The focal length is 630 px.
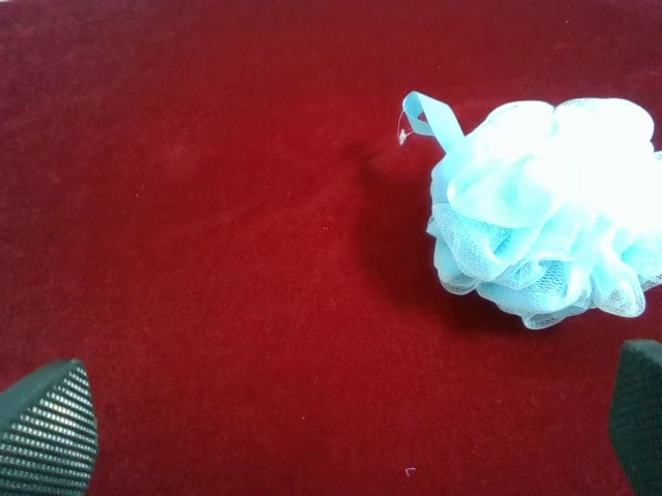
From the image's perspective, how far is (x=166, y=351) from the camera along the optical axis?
39.1cm

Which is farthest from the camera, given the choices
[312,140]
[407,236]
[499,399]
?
[312,140]

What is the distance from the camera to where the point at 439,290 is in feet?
1.342

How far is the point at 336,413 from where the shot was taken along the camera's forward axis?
1.203 feet

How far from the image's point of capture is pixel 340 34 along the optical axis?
0.550m

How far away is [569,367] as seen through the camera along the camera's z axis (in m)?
0.379

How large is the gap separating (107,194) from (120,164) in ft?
0.095

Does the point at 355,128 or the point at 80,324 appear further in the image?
the point at 355,128

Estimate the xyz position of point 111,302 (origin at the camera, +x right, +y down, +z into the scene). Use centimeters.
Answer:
(-14.4, 3.4, 41.1)

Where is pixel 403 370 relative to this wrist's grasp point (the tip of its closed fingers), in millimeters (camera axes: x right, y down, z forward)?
(38, 45, 260)

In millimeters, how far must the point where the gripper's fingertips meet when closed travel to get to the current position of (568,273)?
238

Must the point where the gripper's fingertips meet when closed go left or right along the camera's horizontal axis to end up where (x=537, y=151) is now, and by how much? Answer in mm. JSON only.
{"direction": "right", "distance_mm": 102}

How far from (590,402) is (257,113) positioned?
0.316 metres

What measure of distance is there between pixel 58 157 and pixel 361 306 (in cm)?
26.0

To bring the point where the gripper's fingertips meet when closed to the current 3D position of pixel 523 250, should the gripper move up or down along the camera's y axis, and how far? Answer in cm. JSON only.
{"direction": "up", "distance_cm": 2.7}

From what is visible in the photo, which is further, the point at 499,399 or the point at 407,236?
the point at 407,236

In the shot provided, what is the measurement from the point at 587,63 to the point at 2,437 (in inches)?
20.92

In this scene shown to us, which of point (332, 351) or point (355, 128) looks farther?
point (355, 128)

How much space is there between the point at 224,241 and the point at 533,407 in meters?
0.224

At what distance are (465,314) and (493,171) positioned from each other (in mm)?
106

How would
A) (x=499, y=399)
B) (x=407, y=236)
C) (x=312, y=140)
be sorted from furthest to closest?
(x=312, y=140) → (x=407, y=236) → (x=499, y=399)

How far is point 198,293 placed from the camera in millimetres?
413

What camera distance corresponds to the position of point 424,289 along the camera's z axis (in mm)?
410

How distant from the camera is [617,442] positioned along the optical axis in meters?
0.119

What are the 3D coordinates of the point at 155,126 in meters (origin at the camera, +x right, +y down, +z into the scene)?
(-0.139, -0.096, 0.495)

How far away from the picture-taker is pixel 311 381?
37.8 cm

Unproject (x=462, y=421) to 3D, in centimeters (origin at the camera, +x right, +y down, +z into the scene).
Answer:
(7.4, 9.8, 36.3)
